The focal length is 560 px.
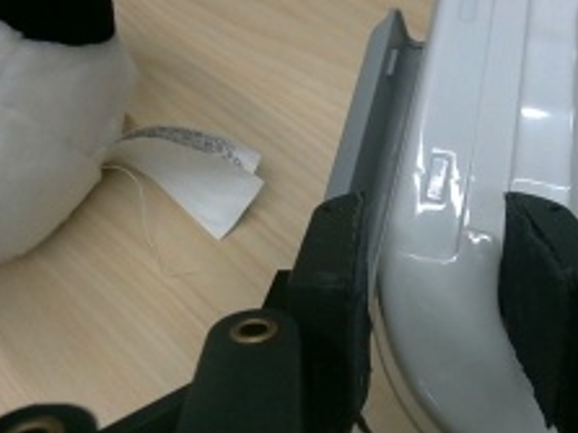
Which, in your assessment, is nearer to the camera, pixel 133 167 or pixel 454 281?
pixel 454 281

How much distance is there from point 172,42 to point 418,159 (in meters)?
0.23

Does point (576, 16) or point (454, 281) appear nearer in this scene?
point (454, 281)

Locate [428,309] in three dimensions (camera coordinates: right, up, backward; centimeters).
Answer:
(2.7, -1.8, -10.7)

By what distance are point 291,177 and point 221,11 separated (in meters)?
0.12

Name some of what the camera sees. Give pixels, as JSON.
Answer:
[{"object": "grey latch", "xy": [366, 138]}]

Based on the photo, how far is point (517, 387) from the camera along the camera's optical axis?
0.10 meters

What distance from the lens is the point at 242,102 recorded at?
11.88 inches

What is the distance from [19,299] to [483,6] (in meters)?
0.23

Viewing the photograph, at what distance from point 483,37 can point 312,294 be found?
0.368ft

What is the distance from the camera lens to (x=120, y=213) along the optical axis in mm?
279

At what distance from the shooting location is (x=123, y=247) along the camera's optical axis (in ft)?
0.89

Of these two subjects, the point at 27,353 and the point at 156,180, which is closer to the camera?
the point at 27,353

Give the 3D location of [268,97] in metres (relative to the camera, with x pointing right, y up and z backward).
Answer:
(-0.010, 0.063, -0.301)

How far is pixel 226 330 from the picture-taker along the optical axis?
0.241 ft

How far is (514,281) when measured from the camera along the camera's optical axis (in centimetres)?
9.3

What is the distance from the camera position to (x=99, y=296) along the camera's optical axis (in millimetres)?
261

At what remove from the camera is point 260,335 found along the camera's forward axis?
0.07 m
